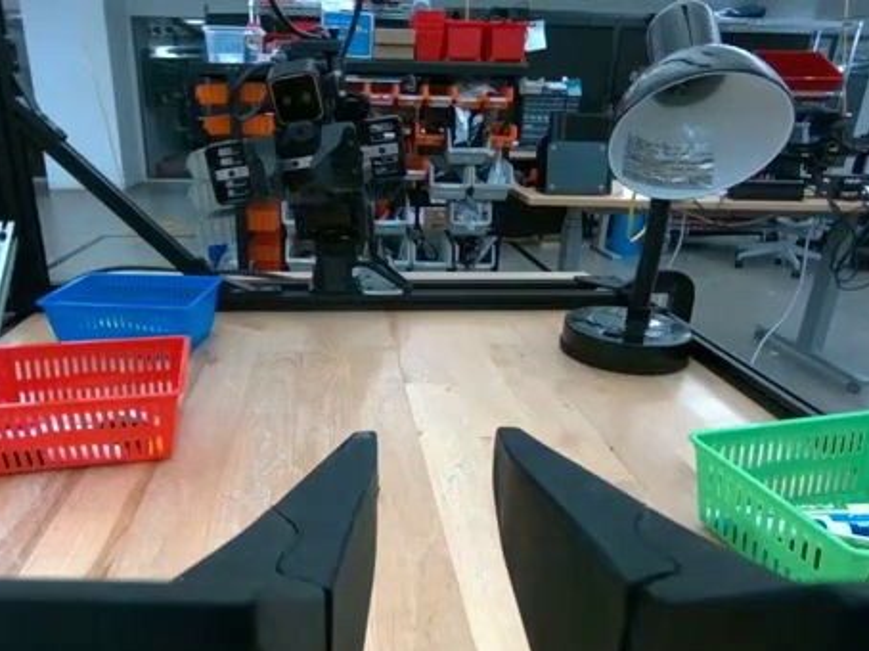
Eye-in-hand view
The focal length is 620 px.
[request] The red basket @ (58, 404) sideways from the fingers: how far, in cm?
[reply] Left 21.1 cm.
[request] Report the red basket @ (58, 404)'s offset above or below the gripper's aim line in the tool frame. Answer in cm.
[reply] Down 11.7 cm.
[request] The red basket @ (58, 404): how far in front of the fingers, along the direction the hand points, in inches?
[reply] Approx. 10.1 in.
